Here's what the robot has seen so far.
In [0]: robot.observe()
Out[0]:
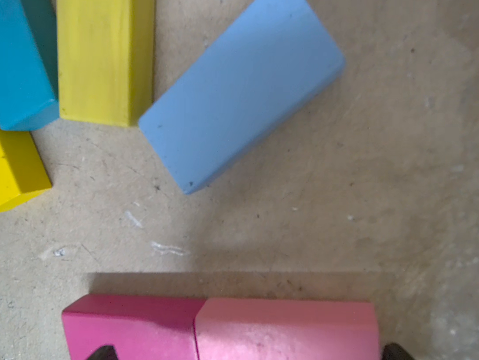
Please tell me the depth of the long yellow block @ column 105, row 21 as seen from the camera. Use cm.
It's 9.9 cm away.
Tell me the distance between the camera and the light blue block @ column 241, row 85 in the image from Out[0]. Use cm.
Looks like 8.9 cm.
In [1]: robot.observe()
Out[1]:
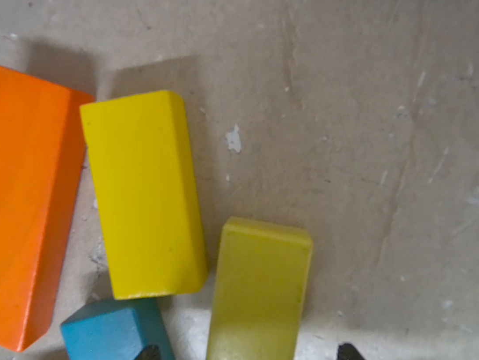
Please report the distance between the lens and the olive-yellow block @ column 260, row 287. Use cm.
Depth: 9.4 cm.
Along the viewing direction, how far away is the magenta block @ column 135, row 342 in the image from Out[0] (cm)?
The magenta block @ column 135, row 342 in the image from Out[0] sits about 11.1 cm away.
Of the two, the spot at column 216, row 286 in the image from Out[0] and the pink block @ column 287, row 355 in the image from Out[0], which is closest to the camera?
The nearer one is the pink block @ column 287, row 355 in the image from Out[0].
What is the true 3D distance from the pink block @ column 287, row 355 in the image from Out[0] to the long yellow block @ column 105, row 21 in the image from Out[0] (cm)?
Somewhere around 11.7 cm.
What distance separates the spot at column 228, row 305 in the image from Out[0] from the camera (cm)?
Estimated at 10.5 cm.
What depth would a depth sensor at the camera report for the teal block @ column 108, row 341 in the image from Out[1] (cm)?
Roughly 10.0 cm from the viewpoint.
